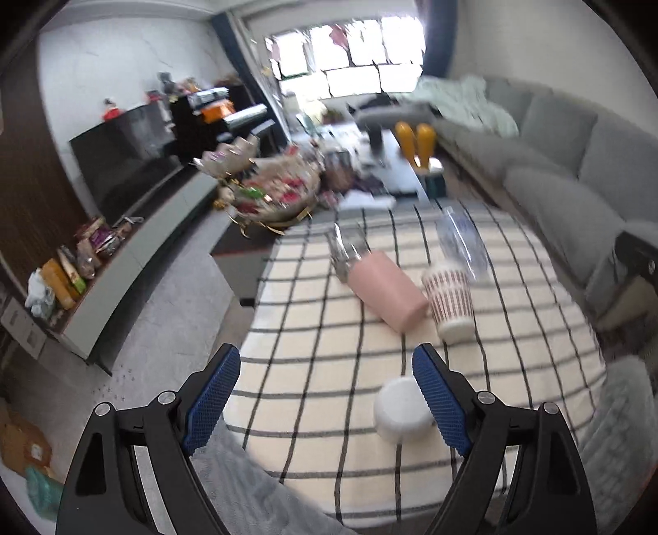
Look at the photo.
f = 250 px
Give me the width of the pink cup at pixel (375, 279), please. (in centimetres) roughly 6.7 cm
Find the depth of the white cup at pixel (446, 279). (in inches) Roughly 12.1 in from the viewpoint.
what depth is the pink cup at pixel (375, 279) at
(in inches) 13.1 in, roughly.
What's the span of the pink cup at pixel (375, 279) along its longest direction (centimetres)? I'd say 11.7 cm.
